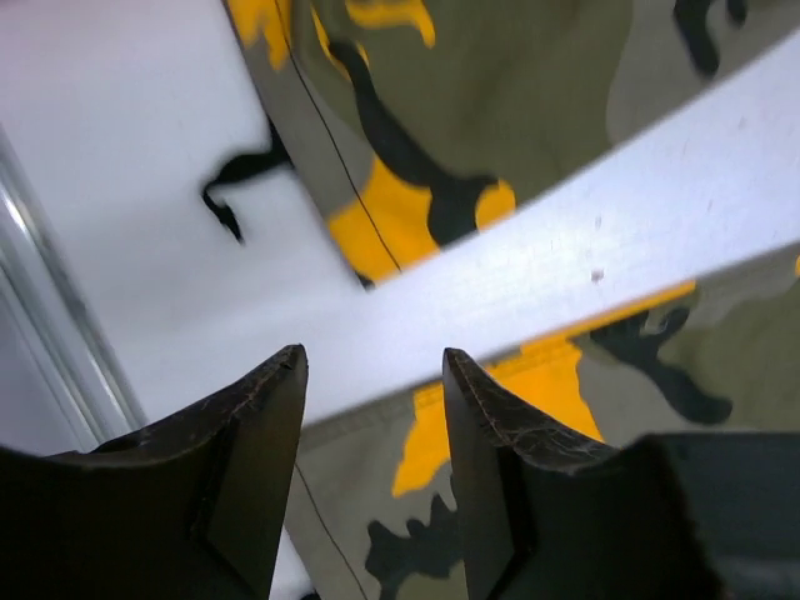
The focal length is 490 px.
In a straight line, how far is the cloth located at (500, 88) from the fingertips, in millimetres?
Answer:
~152 millimetres.
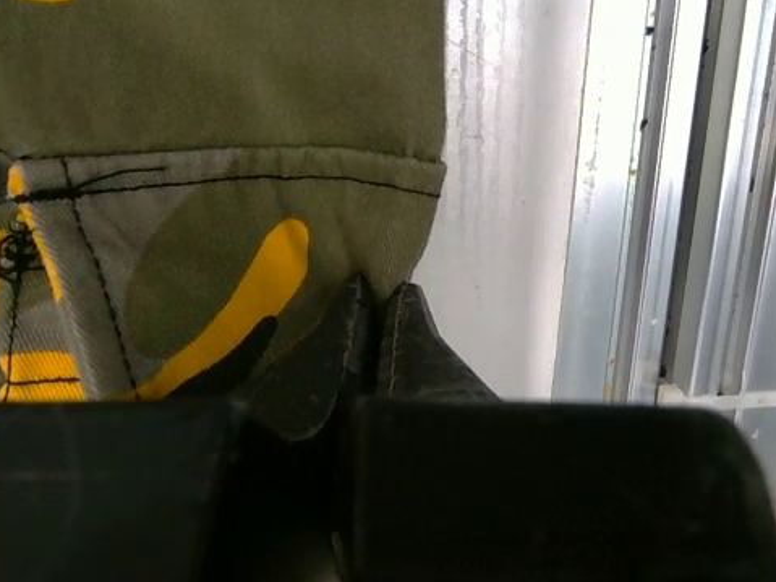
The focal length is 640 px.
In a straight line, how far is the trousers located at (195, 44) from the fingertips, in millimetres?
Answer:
~69 millimetres.
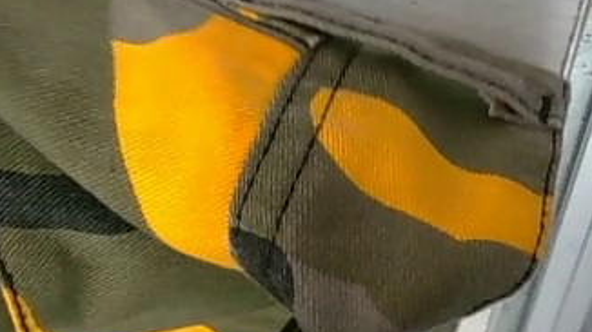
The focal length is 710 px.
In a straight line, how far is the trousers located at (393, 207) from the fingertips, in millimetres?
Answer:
~30 millimetres.
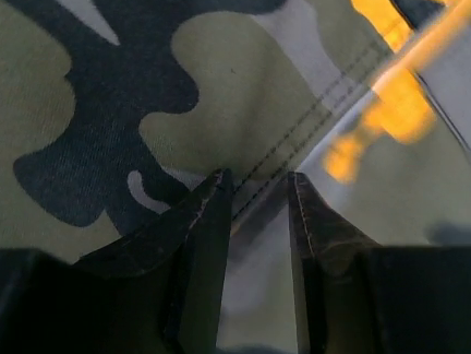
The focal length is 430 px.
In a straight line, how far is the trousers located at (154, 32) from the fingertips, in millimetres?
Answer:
~60 millimetres.
